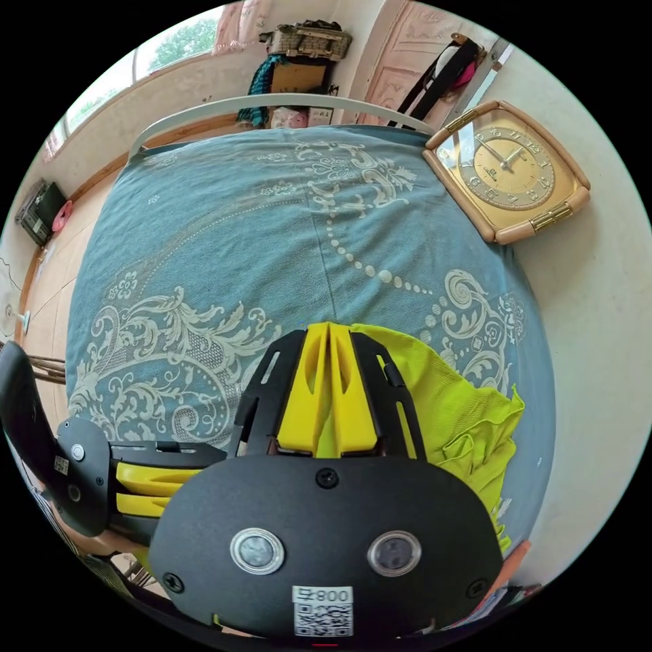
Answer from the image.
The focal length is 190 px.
As far as I can tell, pixel (413,171) is 39 cm from the camera.
A straight line from pixel (413,171) to pixel (229,399) would be 66 cm long.
Measured from the camera, pixel (181,407) is 18 cm away.
Measured from the camera, pixel (379,302) is 26 cm away.
As far as I can tell, pixel (385,293) is 27 cm from the camera.
The camera sees pixel (229,399) at a depth of 19 cm.
